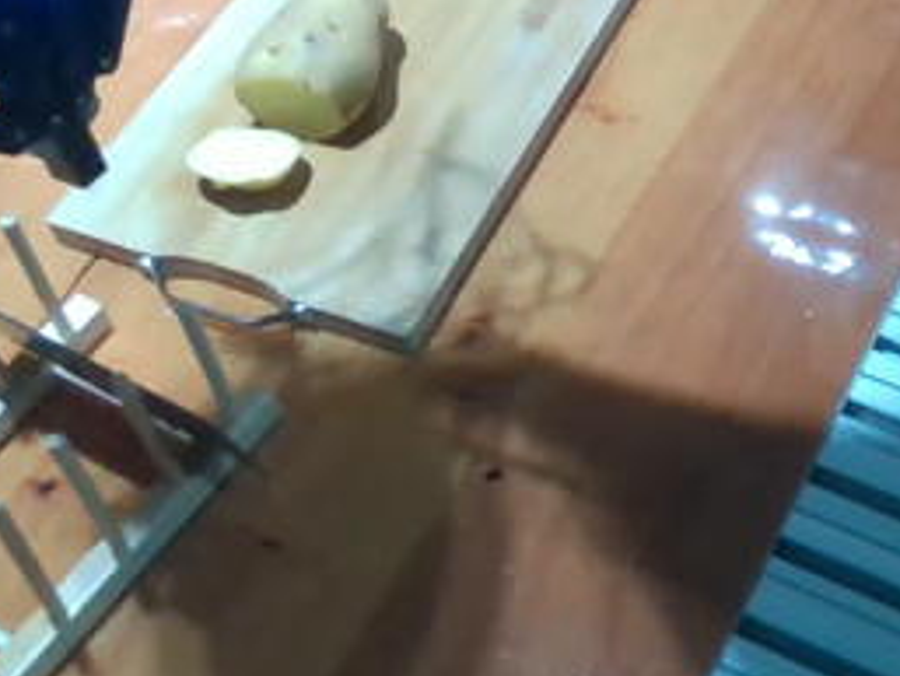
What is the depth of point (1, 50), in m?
0.636
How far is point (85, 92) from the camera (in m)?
0.690
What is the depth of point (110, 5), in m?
0.688
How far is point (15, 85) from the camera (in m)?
0.653
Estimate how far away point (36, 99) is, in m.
0.668
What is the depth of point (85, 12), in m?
0.703
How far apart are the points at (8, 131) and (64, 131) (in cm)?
3.1
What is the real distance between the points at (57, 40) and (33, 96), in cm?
2.5
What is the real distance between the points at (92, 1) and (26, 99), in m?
0.057
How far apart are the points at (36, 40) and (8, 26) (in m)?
0.026
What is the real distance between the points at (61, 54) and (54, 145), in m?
0.047
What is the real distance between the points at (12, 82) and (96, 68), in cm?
4.9
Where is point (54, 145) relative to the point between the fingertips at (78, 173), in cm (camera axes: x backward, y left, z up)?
2.8, 0.0, 1.3
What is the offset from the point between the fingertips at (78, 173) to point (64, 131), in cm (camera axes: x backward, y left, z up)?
3.0, -0.5, 1.9
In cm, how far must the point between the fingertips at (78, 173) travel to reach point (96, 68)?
5.4
